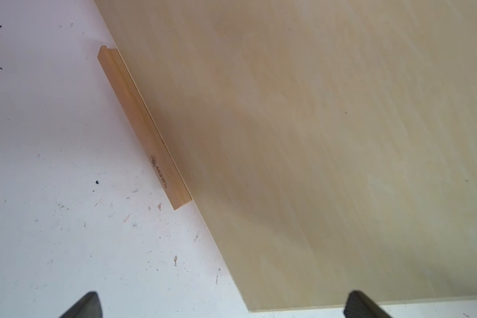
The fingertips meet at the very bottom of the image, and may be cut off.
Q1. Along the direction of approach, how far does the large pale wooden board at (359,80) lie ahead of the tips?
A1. 8.7 centimetres.

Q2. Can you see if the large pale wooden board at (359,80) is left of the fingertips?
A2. Nope.

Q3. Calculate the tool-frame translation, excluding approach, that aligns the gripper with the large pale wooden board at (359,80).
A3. Right: 7.8 centimetres; up: 6.2 centimetres.

